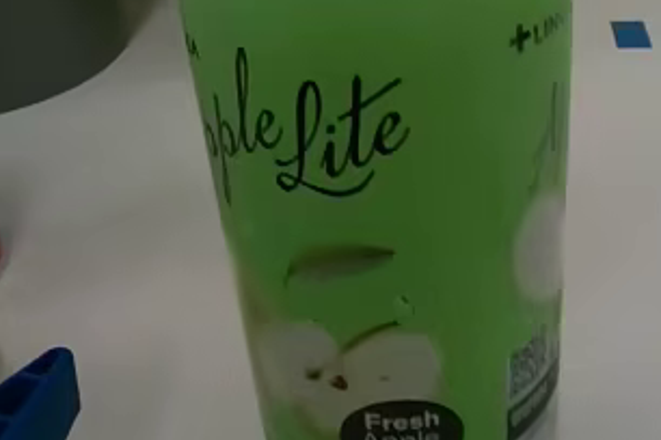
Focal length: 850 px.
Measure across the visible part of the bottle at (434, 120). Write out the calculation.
True size ≈ 5.6 cm
Edges: (204, 120), (564, 120)
Size in the image = 564 - 204 = 360 px
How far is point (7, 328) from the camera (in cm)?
29.6
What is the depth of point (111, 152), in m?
0.399
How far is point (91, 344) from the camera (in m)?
0.287
